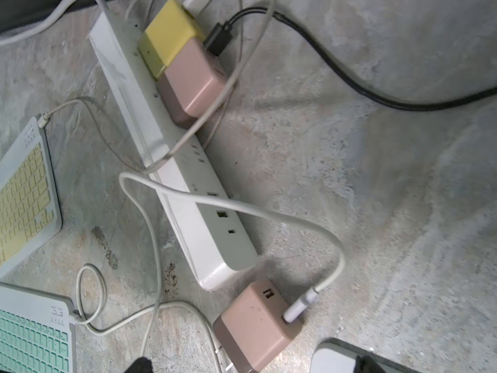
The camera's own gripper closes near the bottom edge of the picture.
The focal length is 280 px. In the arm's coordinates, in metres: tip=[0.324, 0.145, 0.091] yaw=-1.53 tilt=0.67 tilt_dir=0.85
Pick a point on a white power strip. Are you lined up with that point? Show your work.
White power strip: pixel (192, 228)
Going straight down, the gripper lands at: (321, 298)
Gap right in the image ≈ -0.068 m
Gap up in the image ≈ 0.040 m
Image right, in the arm's axes = (cos(yaw), sin(yaw)) = (cos(-1.53), sin(-1.53)) = (0.041, -0.999)
Image up, in the arm's axes = (-sin(yaw), cos(yaw)) = (0.999, 0.041)
Move = gap right × image right + gap up × image up = -0.068 × (0.041, -0.999) + 0.040 × (0.999, 0.041) = (0.037, 0.070) m
New position = tip + move = (0.324, 0.145) + (0.037, 0.070) = (0.361, 0.215) m
Length of the move = √(0.037² + 0.070²) = 0.079 m
Lined up (within 0.02 m)? 0.079 ≥ 0.02, so no
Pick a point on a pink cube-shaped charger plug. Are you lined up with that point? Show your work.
Pink cube-shaped charger plug: pixel (254, 329)
Going straight down, the gripper lands at: (321, 298)
Gap right in the image ≈ -0.035 m
Gap up in the image ≈ -0.018 m
Image right, in the arm's axes = (cos(yaw), sin(yaw)) = (cos(-1.53), sin(-1.53)) = (0.041, -0.999)
Image up, in the arm's axes = (-sin(yaw), cos(yaw)) = (0.999, 0.041)
Move = gap right × image right + gap up × image up = -0.035 × (0.041, -0.999) + (-0.018) × (0.999, 0.041) = (-0.019, 0.034) m
New position = tip + move = (0.324, 0.145) + (-0.019, 0.034) = (0.305, 0.179) m
Length of the move = √((-0.019)² + 0.034²) = 0.039 m
Lined up (within 0.02 m)? 0.039 ≥ 0.02, so no
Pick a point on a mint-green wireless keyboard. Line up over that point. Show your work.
Mint-green wireless keyboard: pixel (31, 342)
Going straight down, the gripper lands at: (321, 298)
Gap right in the image ≈ -0.402 m
Gap up in the image ≈ -0.123 m
Image right, in the arm's axes = (cos(yaw), sin(yaw)) = (cos(-1.53), sin(-1.53)) = (0.041, -0.999)
Image up, in the arm's axes = (-sin(yaw), cos(yaw)) = (0.999, 0.041)
Move = gap right × image right + gap up × image up = -0.402 × (0.041, -0.999) + (-0.123) × (0.999, 0.041) = (-0.139, 0.397) m
New position = tip + move = (0.324, 0.145) + (-0.139, 0.397) = (0.185, 0.542) m
Length of the move = √((-0.139)² + 0.397²) = 0.421 m
Lined up before the move (within 0.02 m)? 0.421 ≥ 0.02, so no
